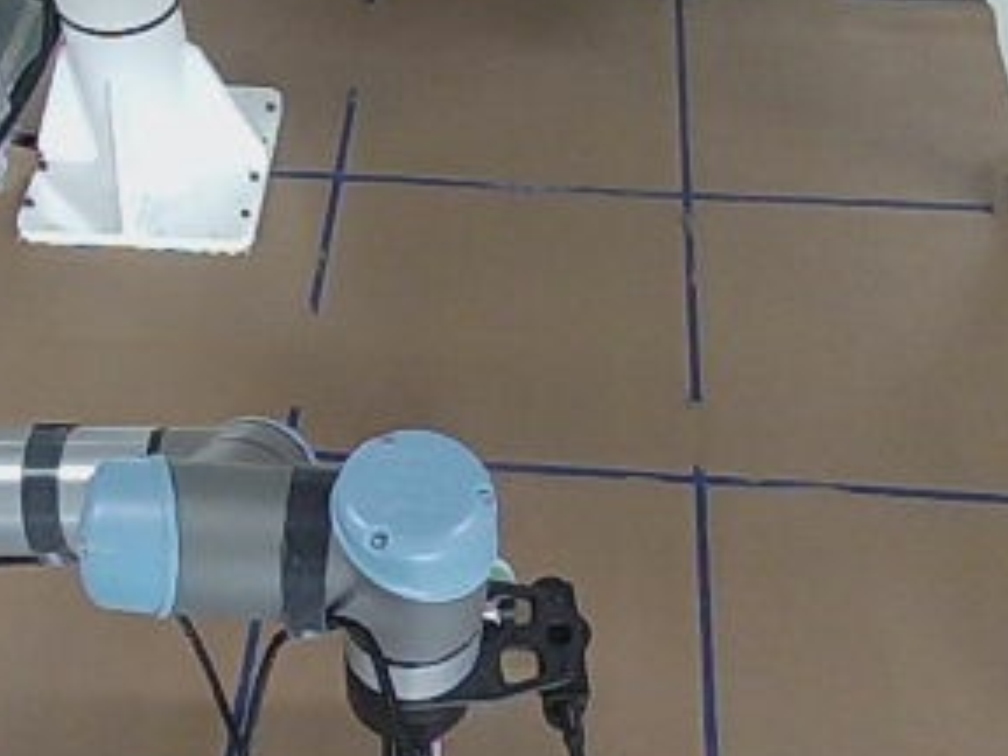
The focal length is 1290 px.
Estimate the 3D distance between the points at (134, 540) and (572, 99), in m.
1.14
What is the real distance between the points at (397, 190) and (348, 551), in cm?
96.2
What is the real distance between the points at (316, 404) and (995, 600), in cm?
66.5
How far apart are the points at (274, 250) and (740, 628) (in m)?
0.65
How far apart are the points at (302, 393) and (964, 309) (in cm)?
70.2
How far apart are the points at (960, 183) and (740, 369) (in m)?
0.40
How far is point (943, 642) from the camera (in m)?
1.14
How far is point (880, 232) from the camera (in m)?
1.44
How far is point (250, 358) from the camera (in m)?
1.32
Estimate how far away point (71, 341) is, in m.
1.35
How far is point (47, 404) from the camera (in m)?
1.29
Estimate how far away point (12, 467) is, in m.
0.72
